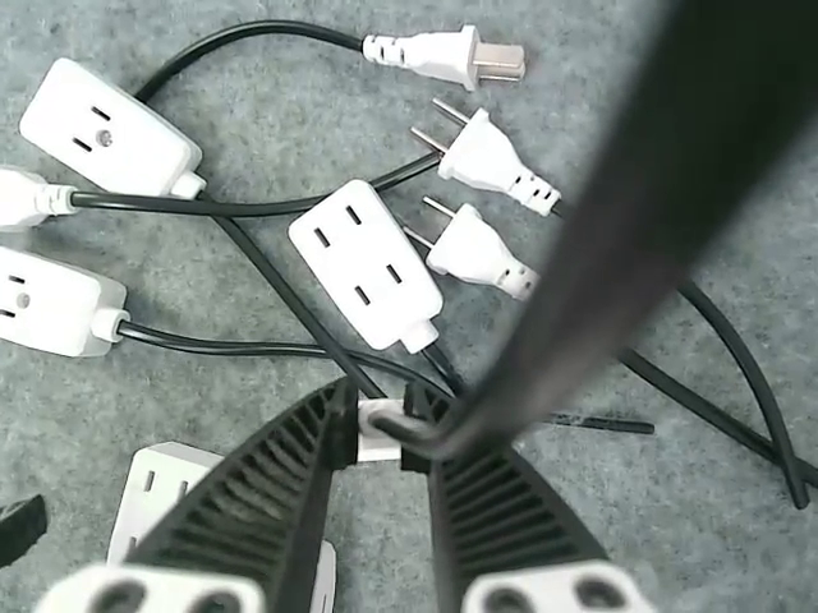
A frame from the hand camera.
gripper aperture needed for the white multi-outlet block @ (350, 242)? Answer: ~30 millimetres
how long the white multi-outlet block @ (350, 242) in real life Answer: ~57 millimetres
depth from camera for the small white plug @ (450, 56) Answer: ~180 millimetres
